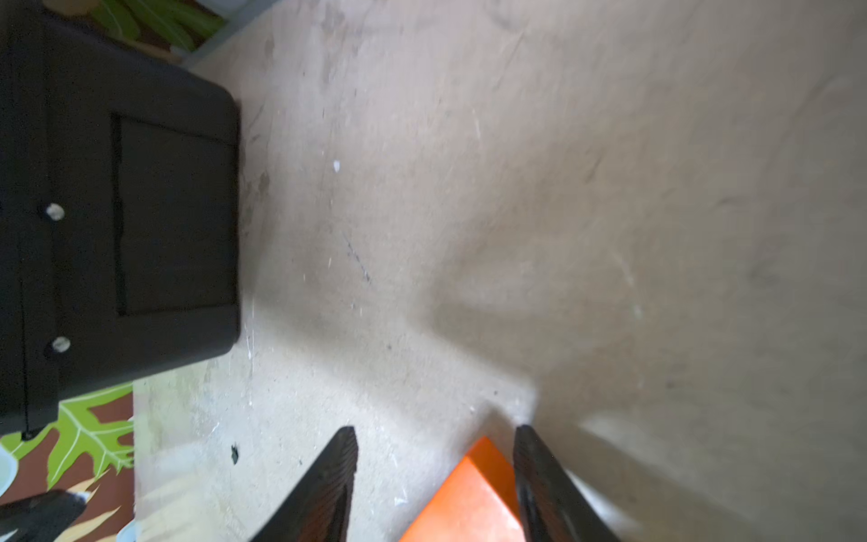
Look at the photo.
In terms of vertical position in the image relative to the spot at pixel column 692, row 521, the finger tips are further up.
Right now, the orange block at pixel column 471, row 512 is 3 centimeters from the gripper tips.
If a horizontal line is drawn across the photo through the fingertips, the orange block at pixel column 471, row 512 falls below it.
